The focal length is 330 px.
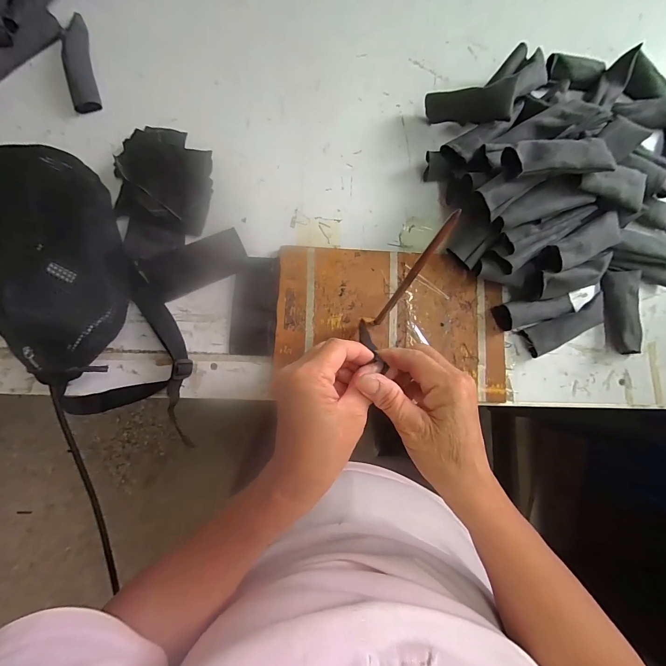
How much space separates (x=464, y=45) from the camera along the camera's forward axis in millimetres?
478

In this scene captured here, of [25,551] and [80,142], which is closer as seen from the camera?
[80,142]

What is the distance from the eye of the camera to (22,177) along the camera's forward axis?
349 millimetres

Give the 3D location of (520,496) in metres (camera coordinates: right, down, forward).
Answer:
(0.541, 0.471, 0.952)

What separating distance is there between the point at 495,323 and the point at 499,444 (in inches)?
31.96

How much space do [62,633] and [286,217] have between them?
0.407m

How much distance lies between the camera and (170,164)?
16.05 inches

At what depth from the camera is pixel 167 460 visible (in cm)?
109.8

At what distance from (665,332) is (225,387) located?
21.54 inches

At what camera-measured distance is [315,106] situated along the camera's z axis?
44.8 cm

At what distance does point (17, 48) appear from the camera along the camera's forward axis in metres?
0.424

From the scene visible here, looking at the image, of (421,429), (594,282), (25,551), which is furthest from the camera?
(25,551)

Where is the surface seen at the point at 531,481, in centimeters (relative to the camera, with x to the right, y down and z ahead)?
(56.1, 41.9, 93.1)

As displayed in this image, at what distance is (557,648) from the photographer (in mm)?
221

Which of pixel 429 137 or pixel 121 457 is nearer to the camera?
pixel 429 137

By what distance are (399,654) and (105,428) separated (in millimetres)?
1221

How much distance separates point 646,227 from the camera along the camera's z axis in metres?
0.451

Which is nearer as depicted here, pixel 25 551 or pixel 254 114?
pixel 254 114

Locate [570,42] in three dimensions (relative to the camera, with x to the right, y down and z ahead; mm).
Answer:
(356, -435, 495)

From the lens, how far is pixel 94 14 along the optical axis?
44.7 centimetres

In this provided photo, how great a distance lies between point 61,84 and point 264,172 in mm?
278

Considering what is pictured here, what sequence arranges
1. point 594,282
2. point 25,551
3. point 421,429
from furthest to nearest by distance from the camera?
1. point 25,551
2. point 594,282
3. point 421,429

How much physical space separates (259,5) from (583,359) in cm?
65.7
